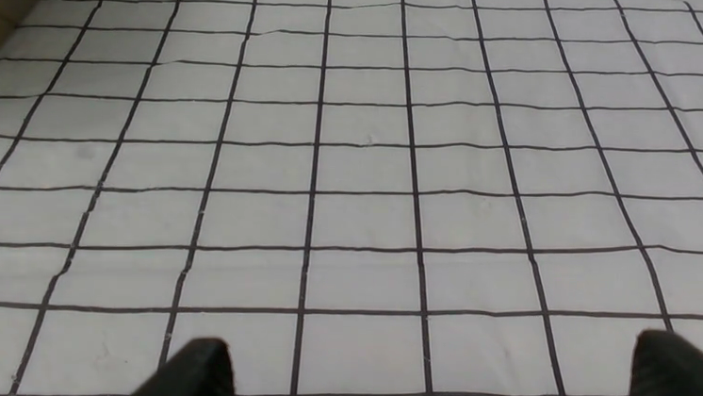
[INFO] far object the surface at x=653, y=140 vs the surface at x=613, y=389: the surface at x=653, y=140
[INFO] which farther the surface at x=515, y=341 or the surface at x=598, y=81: the surface at x=598, y=81
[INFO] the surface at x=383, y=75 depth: 48.1 cm
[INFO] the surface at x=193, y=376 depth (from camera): 10.3 cm
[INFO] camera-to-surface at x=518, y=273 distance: 35.2 cm
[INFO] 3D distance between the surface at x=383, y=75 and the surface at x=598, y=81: 12.3 cm
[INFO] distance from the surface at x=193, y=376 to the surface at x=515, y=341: 23.7 cm
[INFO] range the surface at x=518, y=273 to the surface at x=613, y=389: 6.5 cm
